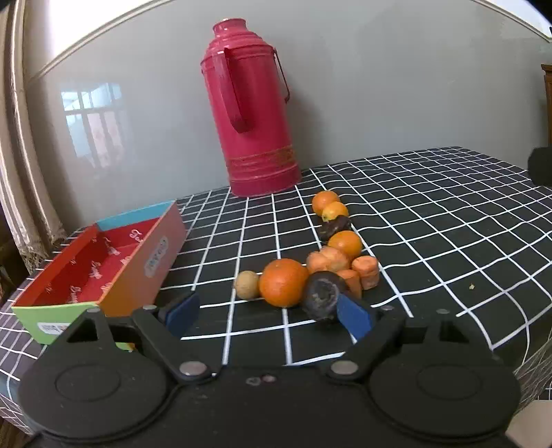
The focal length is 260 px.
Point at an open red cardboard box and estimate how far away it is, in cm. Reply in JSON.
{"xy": [103, 268], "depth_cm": 33.3}
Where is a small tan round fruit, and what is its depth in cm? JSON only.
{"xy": [246, 284], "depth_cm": 21.3}
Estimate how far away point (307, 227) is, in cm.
32.7
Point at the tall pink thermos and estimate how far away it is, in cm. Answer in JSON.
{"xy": [248, 110], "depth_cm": 40.5}
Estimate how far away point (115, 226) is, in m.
0.376
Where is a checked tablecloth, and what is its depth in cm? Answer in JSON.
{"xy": [448, 220], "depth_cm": 26.0}
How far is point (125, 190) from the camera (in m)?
0.607
